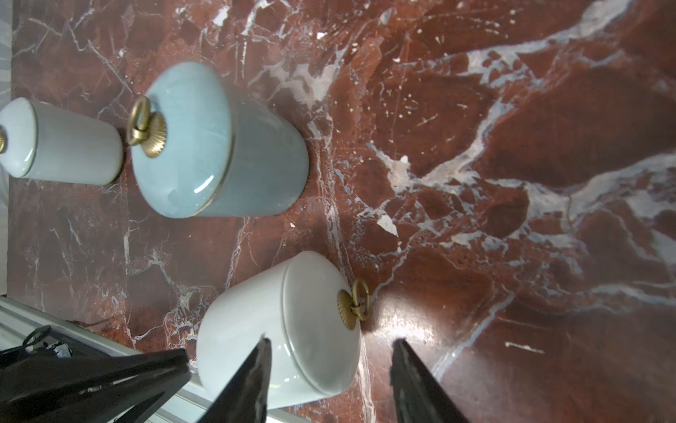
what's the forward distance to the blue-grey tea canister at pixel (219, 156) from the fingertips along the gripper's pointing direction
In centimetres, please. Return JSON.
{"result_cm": 5.2}
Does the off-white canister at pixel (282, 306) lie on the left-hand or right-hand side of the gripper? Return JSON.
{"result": "left"}
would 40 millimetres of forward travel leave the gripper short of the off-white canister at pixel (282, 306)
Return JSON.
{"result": false}
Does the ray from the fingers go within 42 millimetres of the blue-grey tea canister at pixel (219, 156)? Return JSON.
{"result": false}
